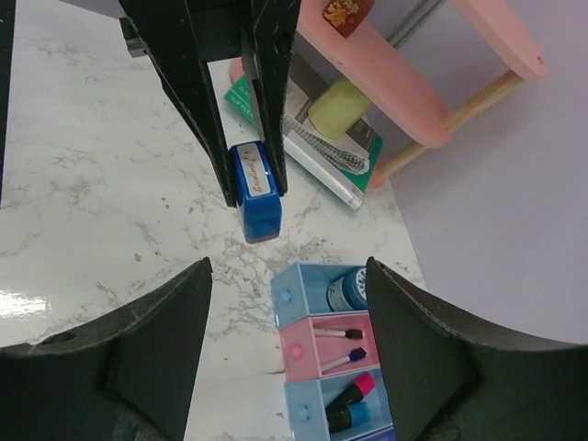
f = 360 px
What is the distance between the camera and pixel [226, 210]?
A: 55.1 centimetres B: 5.7 centimetres C: 12.1 centimetres D: 25.8 centimetres

A: 55.1 centimetres

What is the distance between the camera and pixel [62, 210]?
A: 97.8 centimetres B: 148.9 centimetres C: 42.3 centimetres D: 64.3 centimetres

C: 42.3 centimetres

What is the distance between the camera and pixel [409, 139]?
A: 48.5 centimetres B: 77.8 centimetres

B: 77.8 centimetres

What is the distance between the camera and pixel [583, 264]?
A: 28.2 centimetres B: 53.4 centimetres

B: 53.4 centimetres

What is the distance between the camera and pixel [280, 262]?
A: 56.7 centimetres B: 95.5 centimetres

A: 56.7 centimetres

What is the distance between the camera and pixel [469, 279]?
A: 67.4 centimetres B: 26.2 centimetres C: 108.0 centimetres D: 42.0 centimetres

A: 67.4 centimetres

how far is it pixel [409, 139] to pixel [583, 264]
A: 39.0 centimetres B: 22.7 centimetres C: 66.9 centimetres

A: 39.0 centimetres

I need to know: is pixel [212, 28] over 30 centimetres from the camera?
A: Yes B: No

B: No

